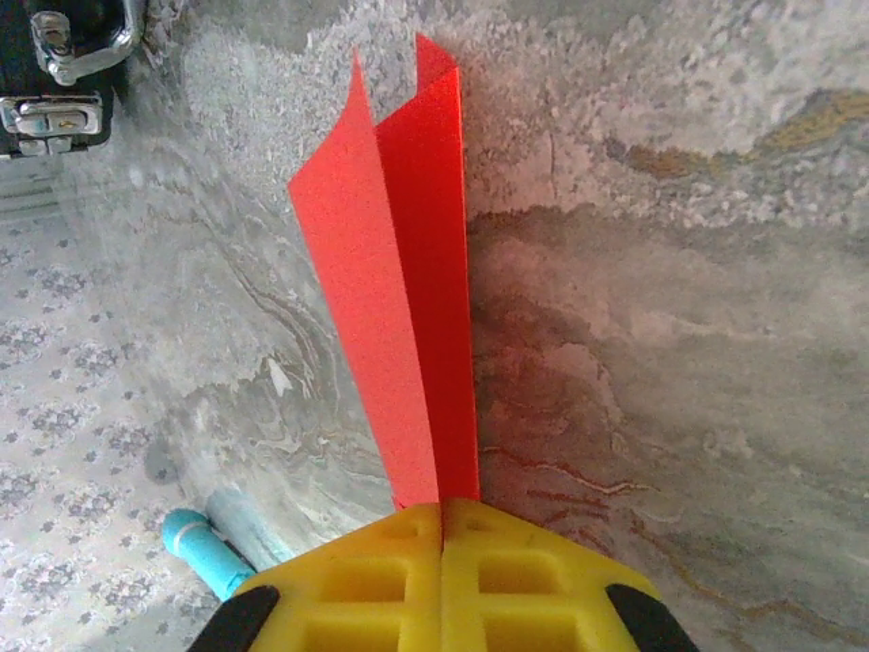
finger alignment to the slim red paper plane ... Left 1.3 cm, then up 5.0 cm.
